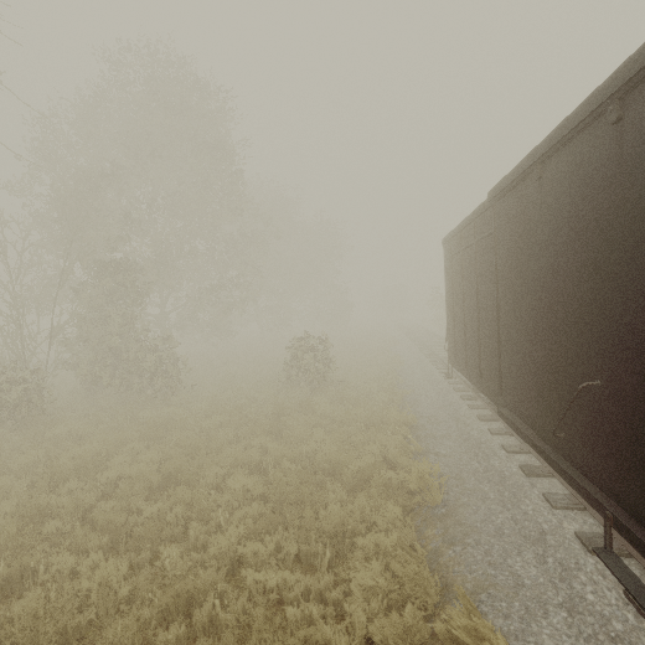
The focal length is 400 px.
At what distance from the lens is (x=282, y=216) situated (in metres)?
32.8

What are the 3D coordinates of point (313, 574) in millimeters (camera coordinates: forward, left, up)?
(5281, 136, -3301)

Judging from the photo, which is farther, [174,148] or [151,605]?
[174,148]

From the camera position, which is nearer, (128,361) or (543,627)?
(543,627)

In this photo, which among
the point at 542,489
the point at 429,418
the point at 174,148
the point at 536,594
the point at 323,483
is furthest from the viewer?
the point at 174,148

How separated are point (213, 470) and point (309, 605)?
163 inches

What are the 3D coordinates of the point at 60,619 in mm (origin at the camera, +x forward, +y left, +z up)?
(4604, 3090, -3487)

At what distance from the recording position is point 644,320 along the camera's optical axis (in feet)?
10.2

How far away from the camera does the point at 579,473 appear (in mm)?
4257

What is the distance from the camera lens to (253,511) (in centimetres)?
661

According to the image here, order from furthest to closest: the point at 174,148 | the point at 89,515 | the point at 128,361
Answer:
1. the point at 174,148
2. the point at 128,361
3. the point at 89,515

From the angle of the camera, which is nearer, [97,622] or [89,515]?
[97,622]

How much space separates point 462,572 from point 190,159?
19.4 m

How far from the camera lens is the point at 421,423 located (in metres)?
10.6

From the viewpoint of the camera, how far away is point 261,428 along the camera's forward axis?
1095 centimetres

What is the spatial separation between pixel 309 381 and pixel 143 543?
33.2ft

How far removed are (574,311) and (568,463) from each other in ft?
5.51

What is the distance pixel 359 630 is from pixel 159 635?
7.19ft

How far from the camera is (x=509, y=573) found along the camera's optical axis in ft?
15.9

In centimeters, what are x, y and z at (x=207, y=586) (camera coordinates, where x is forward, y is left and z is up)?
(504, 146, -333)

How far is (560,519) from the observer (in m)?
5.69

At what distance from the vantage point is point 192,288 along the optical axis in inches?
1046

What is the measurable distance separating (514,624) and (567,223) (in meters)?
4.07
